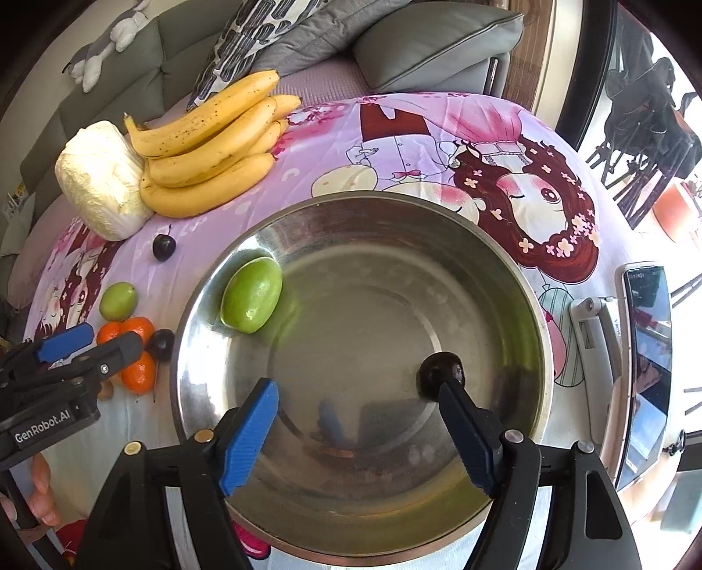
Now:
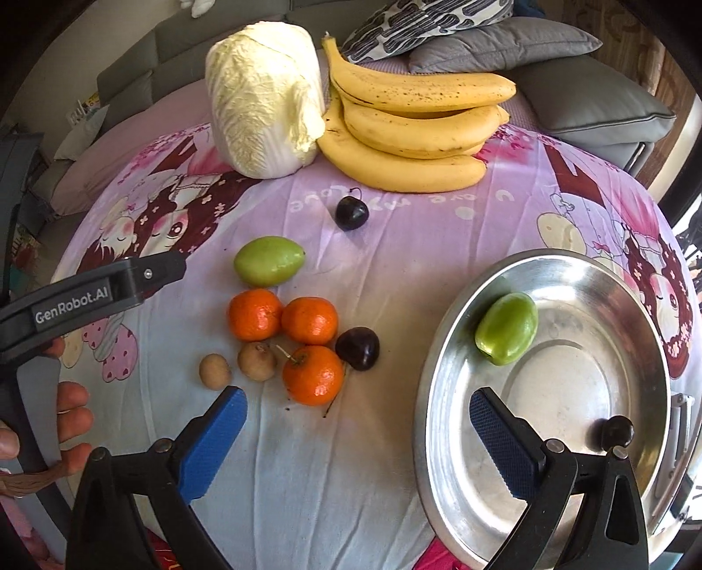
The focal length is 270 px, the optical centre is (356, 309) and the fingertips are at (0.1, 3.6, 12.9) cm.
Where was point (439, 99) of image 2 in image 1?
[203, 126]
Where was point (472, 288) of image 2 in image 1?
[210, 273]
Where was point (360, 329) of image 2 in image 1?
[161, 331]
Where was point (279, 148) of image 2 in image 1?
[118, 216]
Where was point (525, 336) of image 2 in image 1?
[260, 297]
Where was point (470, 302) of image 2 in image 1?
[208, 285]
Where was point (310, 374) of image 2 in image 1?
[132, 370]
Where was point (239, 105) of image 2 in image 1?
[80, 199]
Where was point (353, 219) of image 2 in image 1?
[166, 251]
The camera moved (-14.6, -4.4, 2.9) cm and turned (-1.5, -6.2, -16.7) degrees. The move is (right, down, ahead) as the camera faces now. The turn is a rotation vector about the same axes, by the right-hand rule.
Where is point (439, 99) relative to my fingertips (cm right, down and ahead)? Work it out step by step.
Match in image 1: (203, 126)
Lens distortion: too large to triangulate
Depth by eye ~ 17.3 cm
Right of the camera ~ 7.3 cm
Down from the camera ~ -18.2 cm
Offset = (right, down, depth) - fingertips = (7.3, -18.2, 17.3) - (0.1, 3.6, 12.9) = (7.2, -21.8, 4.4) cm
Would closing now pinch that exact spot? no
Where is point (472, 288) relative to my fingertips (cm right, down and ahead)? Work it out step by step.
Match in image 1: (210, 273)
Lens distortion: too large to triangulate
Depth by eye ~ 15.6 cm
Right of the camera ~ 7.2 cm
Down from the camera ~ -1.3 cm
Offset = (right, down, depth) - fingertips = (7.2, -1.3, 15.6) - (0.1, 3.6, 12.9) = (7.1, -4.9, 2.7) cm
Would closing now pinch that exact spot? no
